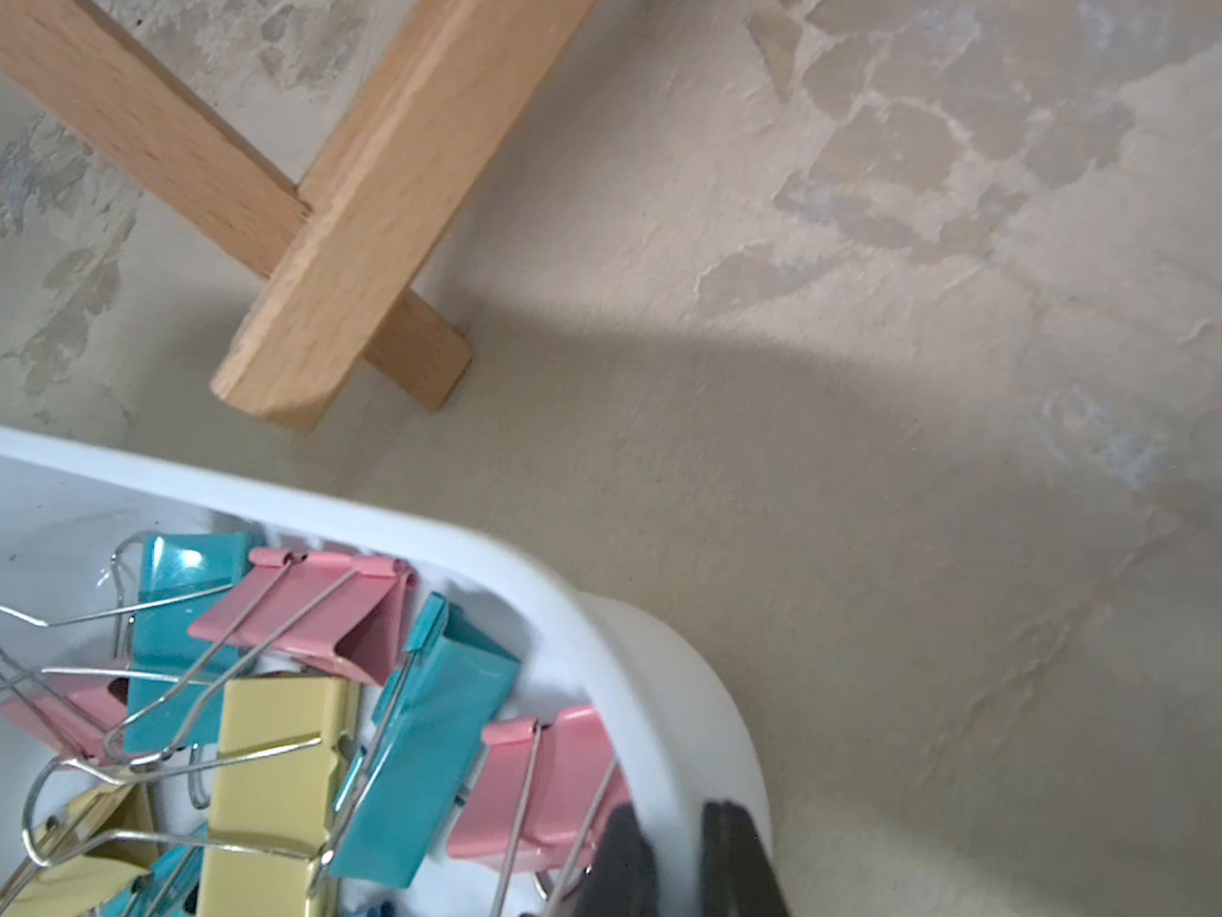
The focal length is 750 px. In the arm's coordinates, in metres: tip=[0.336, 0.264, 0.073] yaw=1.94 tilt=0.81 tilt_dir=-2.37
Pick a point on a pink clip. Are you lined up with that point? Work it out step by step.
Pink clip: pixel (481, 825)
Spot straight below the gripper: (795, 780)
Gap right in the picture ≈ -0.055 m
Gap up in the picture ≈ -0.007 m
Picture right, in the arm's axes = (cos(yaw), sin(yaw)) = (cos(1.94), sin(1.94)) = (-0.361, 0.933)
Picture up, in the arm's axes = (-sin(yaw), cos(yaw)) = (-0.933, -0.361)
Move = gap right * picture right + gap up * picture up = -0.055 * (-0.361, 0.933) + (-0.007) * (-0.933, -0.361) = (0.026, -0.049) m
New position = tip + move = (0.336, 0.264) + (0.026, -0.049) = (0.362, 0.215) m
Length of the move = sqrt(0.026^2 + (-0.049)^2) = 0.055 m
Lined up (within 0.02 m)? 0.055 >= 0.02, so no
